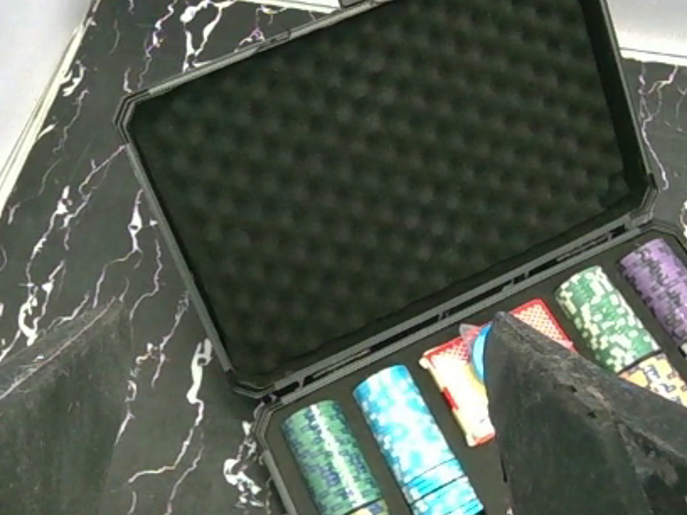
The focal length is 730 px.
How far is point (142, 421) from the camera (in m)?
0.528
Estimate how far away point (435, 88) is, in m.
0.491
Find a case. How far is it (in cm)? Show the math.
Location: (393, 167)
Edge pixels: (239, 389), (650, 204)
Span in pixels = √((650 - 239)² + (389 - 204)²) = 451 px
True span ≈ 32.0 cm
Depth = focal length × true span / span in pixels = 730 × 32.0 / 451 = 51.8 cm
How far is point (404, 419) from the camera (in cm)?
45.3
